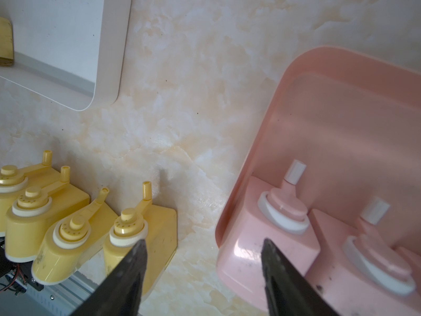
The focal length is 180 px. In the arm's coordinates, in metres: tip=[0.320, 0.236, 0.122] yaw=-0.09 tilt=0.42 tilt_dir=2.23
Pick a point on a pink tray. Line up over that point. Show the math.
Pink tray: pixel (367, 109)
Where the gripper would land: (233, 184)
Gap right in the picture ~ 0.112 m
Gap up in the picture ~ 0.075 m
Picture right, in the arm's axes = (cos(yaw), sin(yaw)) = (cos(-0.09), sin(-0.09)) = (0.996, -0.090)
Picture up, in the arm's axes = (-sin(yaw), cos(yaw)) = (0.090, 0.996)
Move = gap right * picture right + gap up * picture up = 0.112 * (0.996, -0.090) + 0.075 * (0.090, 0.996) = (0.118, 0.065) m
New position = tip + move = (0.320, 0.236) + (0.118, 0.065) = (0.438, 0.301) m
Distance to move = sqrt(0.118**2 + 0.065**2) = 0.135 m
Lined up to begin with (within 0.02 m)? 0.135 >= 0.02, so no
